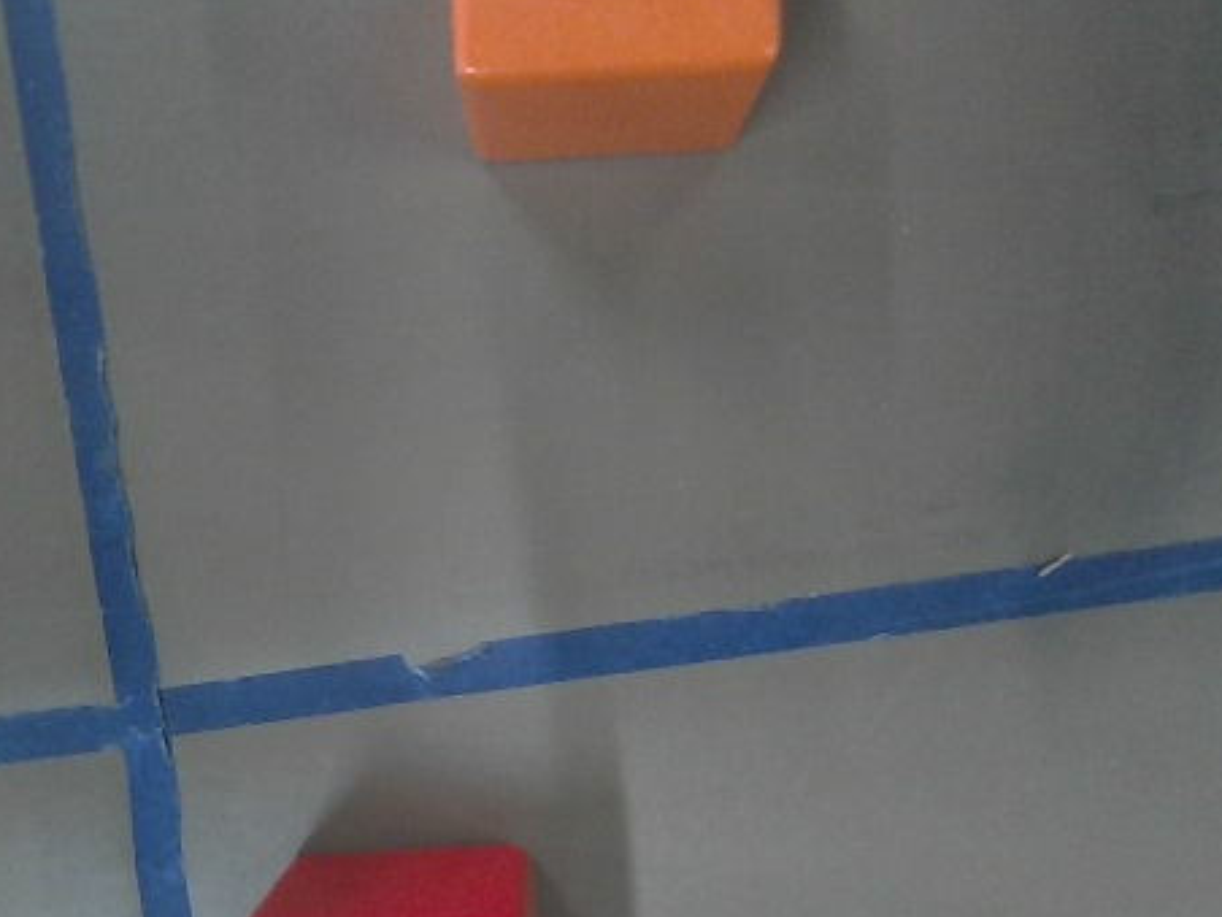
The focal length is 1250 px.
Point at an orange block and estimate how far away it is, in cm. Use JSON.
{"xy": [579, 63], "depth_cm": 19.1}
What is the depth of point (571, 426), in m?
0.24
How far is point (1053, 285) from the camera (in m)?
0.23
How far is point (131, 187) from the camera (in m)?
0.24
